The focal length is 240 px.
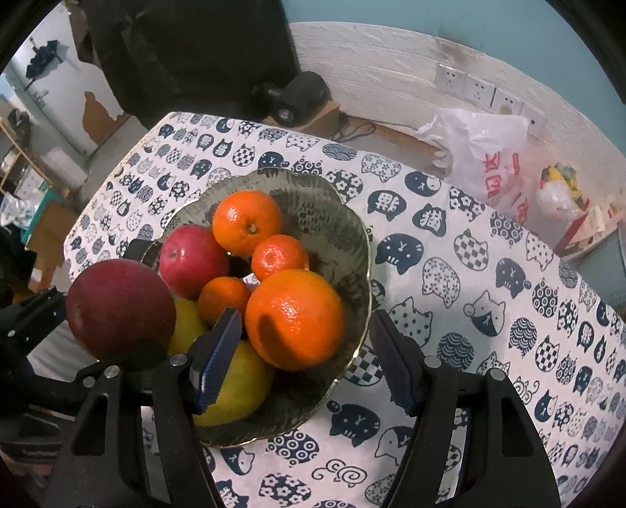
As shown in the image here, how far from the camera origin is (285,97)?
64.1cm

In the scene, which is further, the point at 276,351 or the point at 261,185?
the point at 261,185

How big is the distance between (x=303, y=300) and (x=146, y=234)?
0.297m

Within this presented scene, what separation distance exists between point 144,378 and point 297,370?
0.321 feet

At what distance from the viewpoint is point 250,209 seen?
0.633 feet

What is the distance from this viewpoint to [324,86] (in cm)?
71.2

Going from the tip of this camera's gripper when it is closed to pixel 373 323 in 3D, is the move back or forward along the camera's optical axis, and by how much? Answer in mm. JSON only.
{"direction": "back", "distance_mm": 24}

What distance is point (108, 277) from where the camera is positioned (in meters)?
0.095

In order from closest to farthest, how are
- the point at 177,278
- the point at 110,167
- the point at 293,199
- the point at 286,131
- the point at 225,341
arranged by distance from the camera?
the point at 225,341, the point at 177,278, the point at 293,199, the point at 286,131, the point at 110,167

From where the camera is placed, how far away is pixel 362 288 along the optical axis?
5.62 inches

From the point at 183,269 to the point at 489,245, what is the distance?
0.912ft

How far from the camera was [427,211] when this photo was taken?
0.196m

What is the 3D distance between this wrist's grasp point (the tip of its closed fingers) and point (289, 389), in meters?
0.058

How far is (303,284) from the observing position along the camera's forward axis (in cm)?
14.4

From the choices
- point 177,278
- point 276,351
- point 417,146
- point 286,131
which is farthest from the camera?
point 417,146

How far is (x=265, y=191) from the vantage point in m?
0.233

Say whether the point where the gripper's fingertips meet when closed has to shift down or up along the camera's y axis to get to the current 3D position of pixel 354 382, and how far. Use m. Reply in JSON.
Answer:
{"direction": "down", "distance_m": 0.058}

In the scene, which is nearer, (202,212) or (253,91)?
(202,212)

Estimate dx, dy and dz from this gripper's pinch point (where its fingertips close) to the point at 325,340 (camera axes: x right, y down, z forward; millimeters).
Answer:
(12, 14, 4)

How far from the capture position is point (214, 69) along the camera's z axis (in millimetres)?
489

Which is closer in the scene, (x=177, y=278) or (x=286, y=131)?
(x=177, y=278)

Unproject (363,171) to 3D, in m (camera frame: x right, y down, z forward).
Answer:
(0.064, -0.086, 0.239)

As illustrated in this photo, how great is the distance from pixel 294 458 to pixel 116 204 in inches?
18.96

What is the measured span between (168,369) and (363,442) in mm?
159

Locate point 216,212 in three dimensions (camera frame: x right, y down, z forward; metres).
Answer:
(-0.077, -0.036, 0.205)

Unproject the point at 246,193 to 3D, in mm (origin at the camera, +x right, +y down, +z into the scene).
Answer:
(-49, -51, 201)

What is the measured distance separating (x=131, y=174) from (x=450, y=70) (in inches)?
31.60
